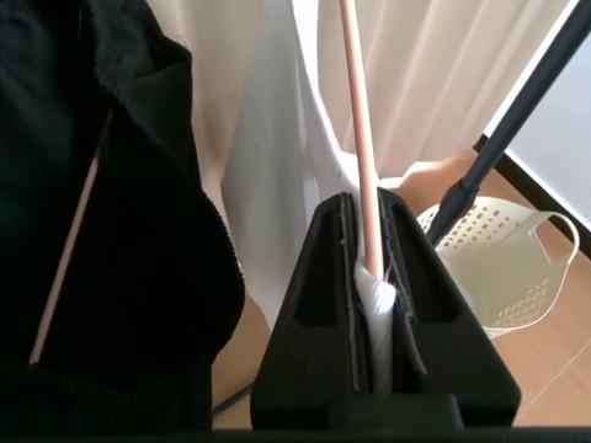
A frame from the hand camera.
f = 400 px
the spot at pixel <566, 348> z distance from camera ... 109.9 centimetres
range to the spot at pixel <250, 336> ... 114.9 centimetres
the spot at pixel <505, 276> depth ... 105.3 centimetres
the spot at pixel <458, 161> distance to camera ... 143.7 centimetres
excess range of the spot at pixel <523, 197> relative to the spot at pixel <490, 225> ... 28.0 centimetres
